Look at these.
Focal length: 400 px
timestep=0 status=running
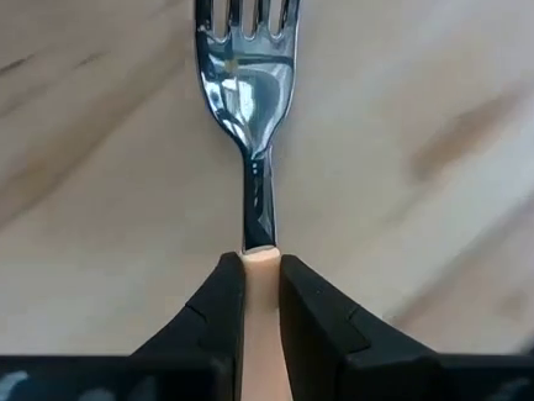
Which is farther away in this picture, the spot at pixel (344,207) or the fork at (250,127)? The spot at pixel (344,207)
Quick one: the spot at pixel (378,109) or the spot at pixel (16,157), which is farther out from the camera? The spot at pixel (378,109)
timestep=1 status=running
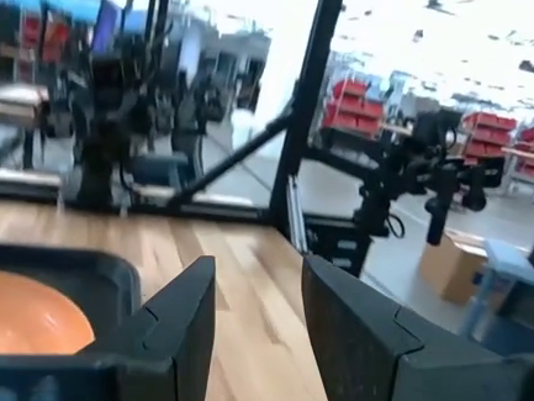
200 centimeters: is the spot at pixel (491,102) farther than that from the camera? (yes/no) Yes
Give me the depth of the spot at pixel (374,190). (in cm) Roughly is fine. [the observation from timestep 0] 13 centimeters
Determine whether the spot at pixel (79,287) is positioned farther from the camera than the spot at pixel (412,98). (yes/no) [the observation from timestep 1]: No
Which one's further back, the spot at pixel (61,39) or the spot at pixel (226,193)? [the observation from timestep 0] The spot at pixel (226,193)
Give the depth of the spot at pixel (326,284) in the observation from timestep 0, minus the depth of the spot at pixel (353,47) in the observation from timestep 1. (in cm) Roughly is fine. -490 centimeters
